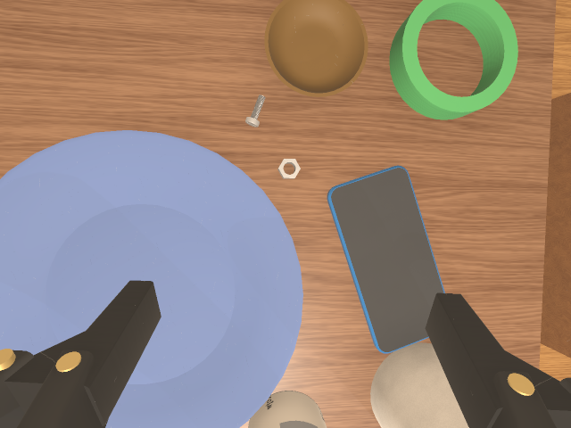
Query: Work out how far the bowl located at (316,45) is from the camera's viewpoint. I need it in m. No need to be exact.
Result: 0.27 meters
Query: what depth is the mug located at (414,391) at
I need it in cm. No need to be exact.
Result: 23 centimeters
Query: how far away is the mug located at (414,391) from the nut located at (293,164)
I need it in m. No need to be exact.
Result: 0.20 meters
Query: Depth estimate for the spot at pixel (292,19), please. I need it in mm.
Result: 259 millimeters
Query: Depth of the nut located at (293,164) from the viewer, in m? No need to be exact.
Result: 0.26 meters
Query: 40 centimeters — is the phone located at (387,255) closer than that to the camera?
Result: Yes
